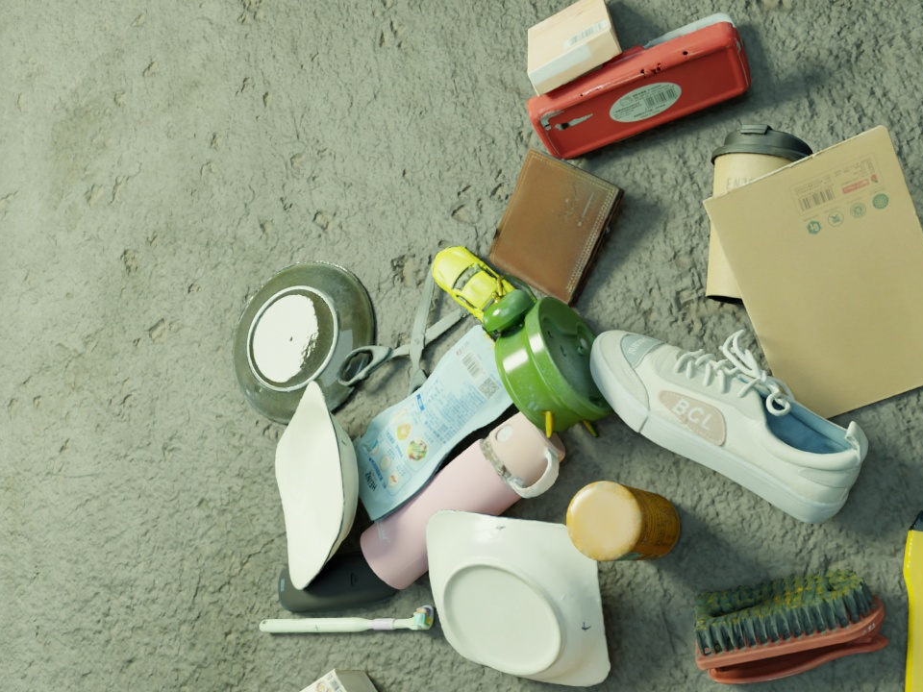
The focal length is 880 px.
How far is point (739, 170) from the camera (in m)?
0.706
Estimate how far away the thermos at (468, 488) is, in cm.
79.1
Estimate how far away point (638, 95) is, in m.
0.781
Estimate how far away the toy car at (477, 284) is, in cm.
85.6
